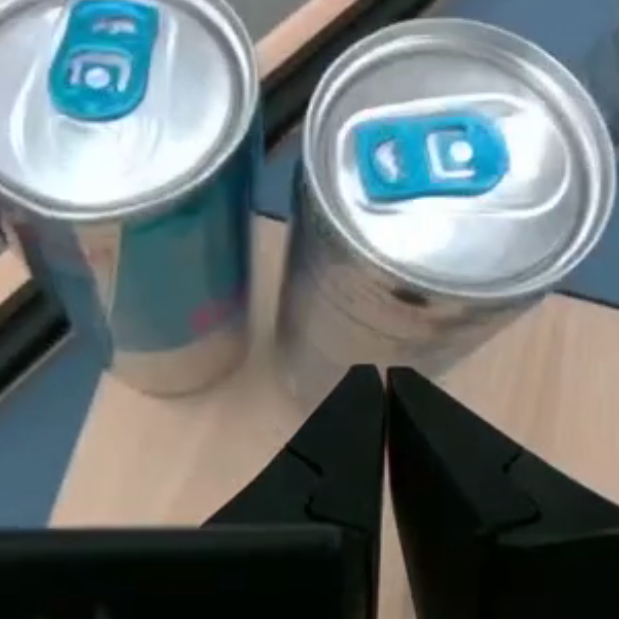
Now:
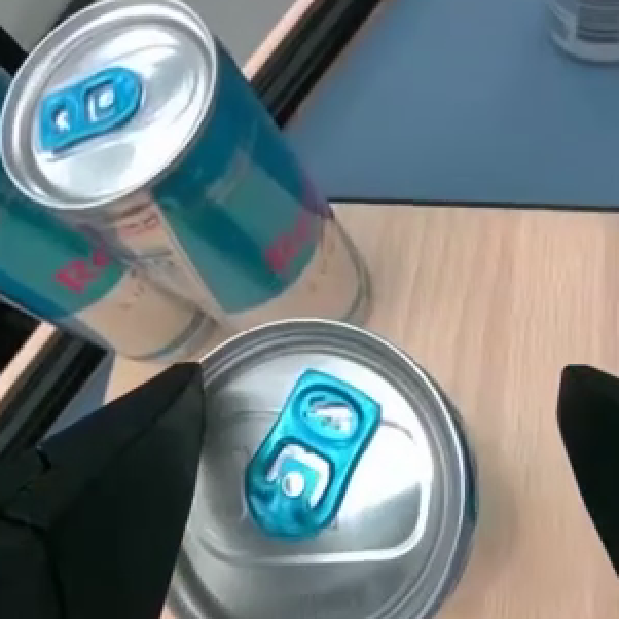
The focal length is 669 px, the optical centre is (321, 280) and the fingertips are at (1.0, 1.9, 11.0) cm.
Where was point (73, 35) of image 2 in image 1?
[398, 42]
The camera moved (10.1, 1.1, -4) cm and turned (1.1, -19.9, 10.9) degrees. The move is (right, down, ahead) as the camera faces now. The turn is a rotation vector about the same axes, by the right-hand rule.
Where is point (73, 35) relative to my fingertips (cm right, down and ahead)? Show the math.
Same point in image 1: (398, 42)
Lens distortion: small
With the camera's turn undone = (398, 42) rotated by (-1.1, 19.9, -10.9) degrees = (598, 0)
Disparity in x = 598 - 73 = 525 px
Pixels from centre = 598 - 321 = 277 px
Depth = (focal length * move right - pixels from centre * move ahead) / disparity = (669 * 10.1 - 277 * (-4)) / 525 = (6756.9 - (-1108)) / 525 = 7864.9 / 525 = 15.0 cm
Right of the camera = (x - centre x) * depth / focal length = (73 - 321) * 15.0 / 669 = -5.6 cm
Down from the camera = (y - centre y) * depth / focal length = (35 - 280) * 15.0 / 669 = -5.5 cm
Offset = (right, down, depth) - fingertips = (-5.6, -5.5, 15.0) - (1.0, 1.9, 11.0) = (-6.6, -7.4, 4.0) cm
If I closed now, would that point be between the fingertips? no
